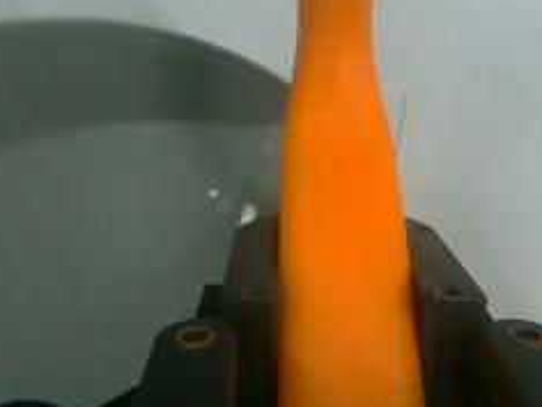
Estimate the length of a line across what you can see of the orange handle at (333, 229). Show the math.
Physical span ≈ 2.2 cm
Edges: (281, 229), (403, 229)
Span in the image = 403 - 281 = 122 px
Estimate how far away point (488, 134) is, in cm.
18.0
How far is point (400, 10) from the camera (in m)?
0.21
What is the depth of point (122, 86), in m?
0.19
